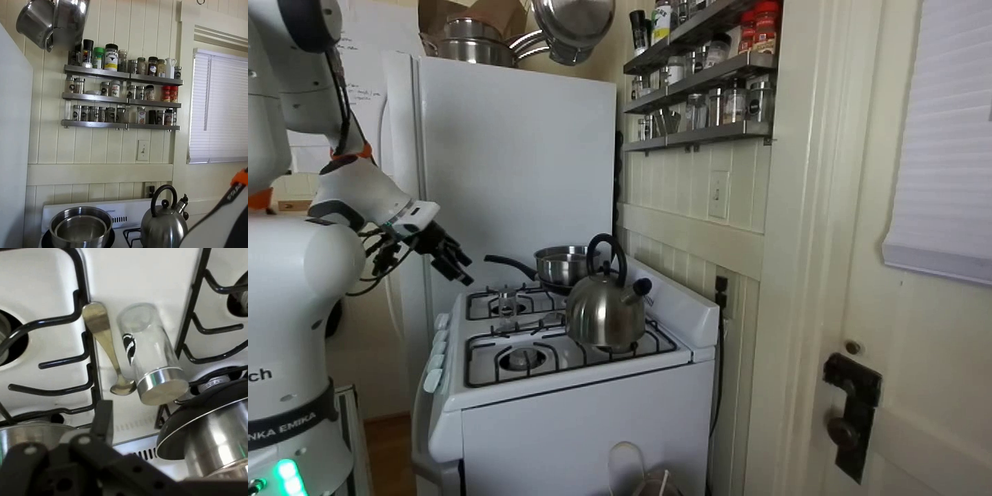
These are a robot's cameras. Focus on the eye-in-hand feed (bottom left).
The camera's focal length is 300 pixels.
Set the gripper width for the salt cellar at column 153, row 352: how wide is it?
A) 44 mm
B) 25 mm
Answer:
A)
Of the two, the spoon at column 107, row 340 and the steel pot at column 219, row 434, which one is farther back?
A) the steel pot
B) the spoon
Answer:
A)
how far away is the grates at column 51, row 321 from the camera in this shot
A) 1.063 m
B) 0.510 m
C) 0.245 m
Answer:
C)
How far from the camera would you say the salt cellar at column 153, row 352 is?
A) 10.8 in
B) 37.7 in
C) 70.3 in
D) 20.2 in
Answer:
A)
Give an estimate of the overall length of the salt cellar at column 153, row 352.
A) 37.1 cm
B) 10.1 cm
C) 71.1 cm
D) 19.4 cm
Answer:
B)
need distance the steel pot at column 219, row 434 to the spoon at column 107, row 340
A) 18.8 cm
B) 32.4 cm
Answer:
A)
